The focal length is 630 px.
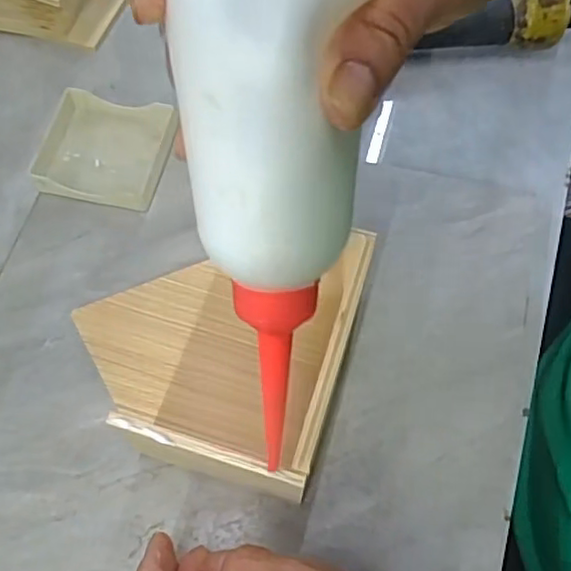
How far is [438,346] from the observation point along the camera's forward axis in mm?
350

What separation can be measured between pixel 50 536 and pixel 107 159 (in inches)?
8.85

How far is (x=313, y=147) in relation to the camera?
17.2 centimetres

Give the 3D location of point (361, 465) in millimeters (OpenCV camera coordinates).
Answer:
(39, 92, 326)

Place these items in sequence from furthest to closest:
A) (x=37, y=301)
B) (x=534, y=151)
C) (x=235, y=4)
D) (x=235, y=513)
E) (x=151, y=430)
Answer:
(x=534, y=151)
(x=37, y=301)
(x=235, y=513)
(x=151, y=430)
(x=235, y=4)

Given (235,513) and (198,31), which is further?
(235,513)

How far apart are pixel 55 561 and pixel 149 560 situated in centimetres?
7.6

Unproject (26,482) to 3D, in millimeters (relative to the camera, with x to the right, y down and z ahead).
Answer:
(-133, 101, 322)

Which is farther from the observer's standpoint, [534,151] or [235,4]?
[534,151]

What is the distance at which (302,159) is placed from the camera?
0.171m

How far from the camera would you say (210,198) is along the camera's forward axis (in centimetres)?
18.0

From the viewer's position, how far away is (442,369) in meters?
0.346

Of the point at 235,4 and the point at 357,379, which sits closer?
the point at 235,4

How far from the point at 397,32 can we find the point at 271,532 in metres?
0.240

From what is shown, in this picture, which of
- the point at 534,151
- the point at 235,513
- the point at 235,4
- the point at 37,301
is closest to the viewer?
the point at 235,4

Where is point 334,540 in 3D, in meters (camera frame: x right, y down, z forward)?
(0.024, 0.124, 0.311)

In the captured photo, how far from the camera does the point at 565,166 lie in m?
0.412

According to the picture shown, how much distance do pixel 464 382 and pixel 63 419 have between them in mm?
216

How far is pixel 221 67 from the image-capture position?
15.8cm

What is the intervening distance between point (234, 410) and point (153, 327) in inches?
2.59

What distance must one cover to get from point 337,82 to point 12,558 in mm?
276

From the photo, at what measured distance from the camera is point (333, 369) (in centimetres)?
27.0

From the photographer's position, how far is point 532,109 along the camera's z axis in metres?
0.432
